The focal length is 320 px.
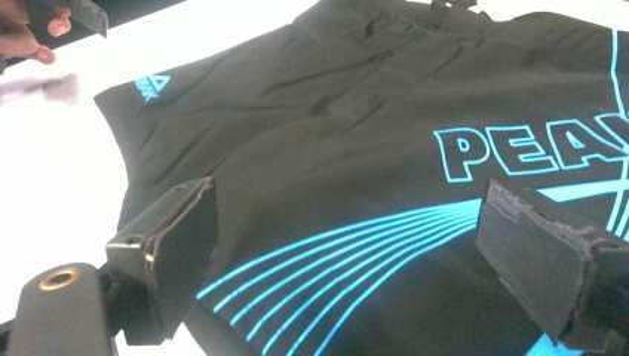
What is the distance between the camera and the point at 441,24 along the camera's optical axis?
0.29m

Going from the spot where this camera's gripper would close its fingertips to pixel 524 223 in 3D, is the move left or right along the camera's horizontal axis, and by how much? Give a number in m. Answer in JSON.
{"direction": "right", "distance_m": 0.040}

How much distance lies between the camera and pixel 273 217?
0.604ft

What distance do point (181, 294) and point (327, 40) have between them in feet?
0.96

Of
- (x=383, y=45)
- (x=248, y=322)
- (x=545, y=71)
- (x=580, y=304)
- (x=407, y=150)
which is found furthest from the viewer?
(x=383, y=45)

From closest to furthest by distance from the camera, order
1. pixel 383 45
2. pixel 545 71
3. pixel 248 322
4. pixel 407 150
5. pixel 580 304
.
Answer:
pixel 580 304 < pixel 248 322 < pixel 407 150 < pixel 545 71 < pixel 383 45

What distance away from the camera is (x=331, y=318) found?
0.14m

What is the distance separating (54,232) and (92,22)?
0.683 feet

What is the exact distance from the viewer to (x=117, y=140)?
27.3 cm

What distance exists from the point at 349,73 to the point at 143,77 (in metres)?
0.20

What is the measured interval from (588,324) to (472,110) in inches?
6.99

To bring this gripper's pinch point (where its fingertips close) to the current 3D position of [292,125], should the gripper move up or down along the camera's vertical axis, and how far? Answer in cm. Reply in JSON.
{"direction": "up", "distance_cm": 4.5}

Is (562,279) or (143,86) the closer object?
(562,279)

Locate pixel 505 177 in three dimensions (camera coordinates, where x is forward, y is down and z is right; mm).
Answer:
(183, 0, 109)

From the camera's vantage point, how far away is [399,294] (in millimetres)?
148

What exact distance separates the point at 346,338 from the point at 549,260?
0.09m

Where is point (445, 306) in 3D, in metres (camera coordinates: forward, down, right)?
(0.142, 0.057, 0.058)

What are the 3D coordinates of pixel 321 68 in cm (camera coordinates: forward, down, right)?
(28.2, -9.5, 0.6)

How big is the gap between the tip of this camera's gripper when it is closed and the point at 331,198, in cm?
7.7

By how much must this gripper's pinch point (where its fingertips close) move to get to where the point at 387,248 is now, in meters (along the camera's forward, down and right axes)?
(0.051, 0.029, 0.029)

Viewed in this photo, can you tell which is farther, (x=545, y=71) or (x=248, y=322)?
(x=545, y=71)

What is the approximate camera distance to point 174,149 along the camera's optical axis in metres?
0.25

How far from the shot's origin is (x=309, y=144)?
22.2 cm

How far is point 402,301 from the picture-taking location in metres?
0.15

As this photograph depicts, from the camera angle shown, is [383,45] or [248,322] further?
[383,45]

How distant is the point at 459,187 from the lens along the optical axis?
0.18 meters

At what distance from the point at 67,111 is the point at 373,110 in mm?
303
